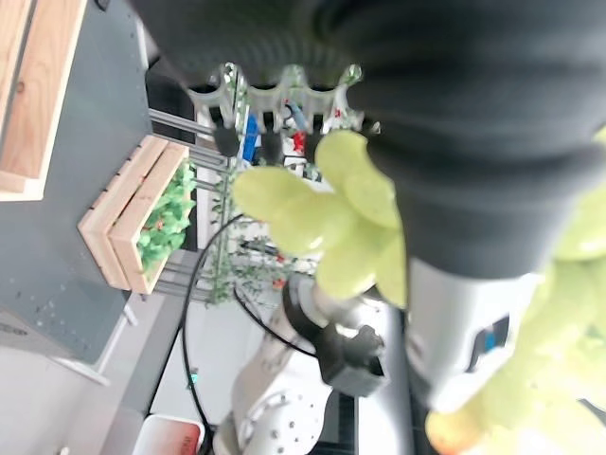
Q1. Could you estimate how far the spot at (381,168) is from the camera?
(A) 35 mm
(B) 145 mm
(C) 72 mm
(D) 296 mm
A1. C

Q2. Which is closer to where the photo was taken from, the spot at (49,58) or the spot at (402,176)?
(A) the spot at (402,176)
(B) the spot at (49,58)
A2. A

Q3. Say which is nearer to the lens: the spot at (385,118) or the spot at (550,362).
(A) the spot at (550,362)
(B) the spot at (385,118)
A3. B

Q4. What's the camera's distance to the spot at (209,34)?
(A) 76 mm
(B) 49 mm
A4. A

